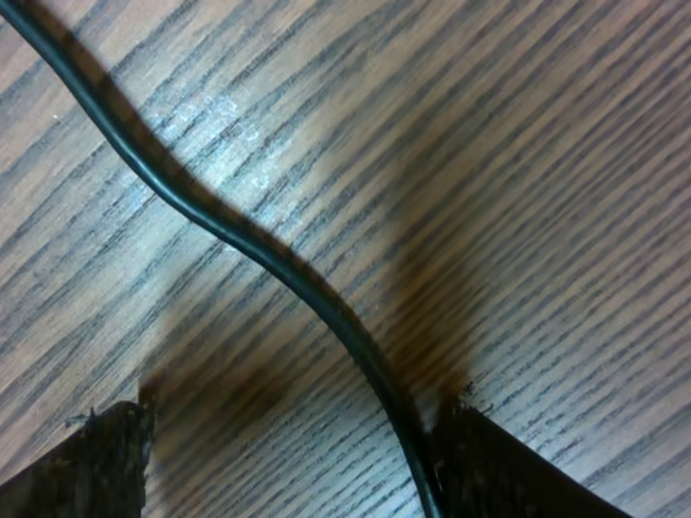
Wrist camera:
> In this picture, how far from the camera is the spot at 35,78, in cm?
It's roughly 8.4 cm from the lens.
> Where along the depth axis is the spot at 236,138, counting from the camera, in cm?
Roughly 8.8 cm.
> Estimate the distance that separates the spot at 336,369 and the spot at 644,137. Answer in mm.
That's roughly 72 mm.
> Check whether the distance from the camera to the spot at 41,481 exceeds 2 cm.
yep
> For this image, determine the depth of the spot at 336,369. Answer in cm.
9.7 cm or so.
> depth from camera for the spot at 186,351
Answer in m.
Approximately 0.096 m.
